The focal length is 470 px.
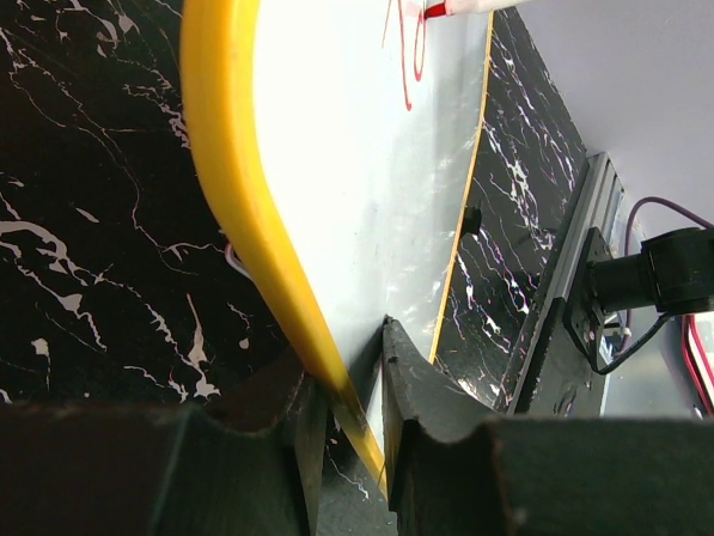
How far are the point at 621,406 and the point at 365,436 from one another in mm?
560

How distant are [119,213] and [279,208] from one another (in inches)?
6.59

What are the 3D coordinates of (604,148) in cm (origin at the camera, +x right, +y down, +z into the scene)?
(40.8, -19.6, 76.3)

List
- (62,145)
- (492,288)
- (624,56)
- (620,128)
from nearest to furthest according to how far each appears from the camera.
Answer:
(62,145) < (492,288) < (624,56) < (620,128)

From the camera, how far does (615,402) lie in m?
0.557

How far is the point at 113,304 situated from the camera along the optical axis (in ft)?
0.658

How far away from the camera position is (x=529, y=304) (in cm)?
46.9

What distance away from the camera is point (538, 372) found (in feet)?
1.431

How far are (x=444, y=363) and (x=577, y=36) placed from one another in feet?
1.921

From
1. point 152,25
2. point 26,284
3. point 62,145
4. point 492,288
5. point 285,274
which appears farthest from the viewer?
point 492,288

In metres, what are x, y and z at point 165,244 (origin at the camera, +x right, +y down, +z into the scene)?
(-0.092, -0.011, 0.223)

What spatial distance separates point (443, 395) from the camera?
3.21 inches

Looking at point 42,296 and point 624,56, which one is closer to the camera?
point 42,296

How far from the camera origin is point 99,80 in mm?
219

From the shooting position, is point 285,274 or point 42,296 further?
point 42,296

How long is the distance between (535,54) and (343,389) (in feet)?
2.274

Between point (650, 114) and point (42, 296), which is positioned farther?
point (650, 114)

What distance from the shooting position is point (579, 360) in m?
0.509

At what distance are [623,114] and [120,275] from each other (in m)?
0.768

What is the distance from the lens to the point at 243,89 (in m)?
0.063

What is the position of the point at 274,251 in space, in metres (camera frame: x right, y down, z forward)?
(-0.013, -0.003, 0.074)

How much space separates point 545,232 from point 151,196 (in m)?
0.448

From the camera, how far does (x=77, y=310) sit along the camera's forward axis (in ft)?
0.625
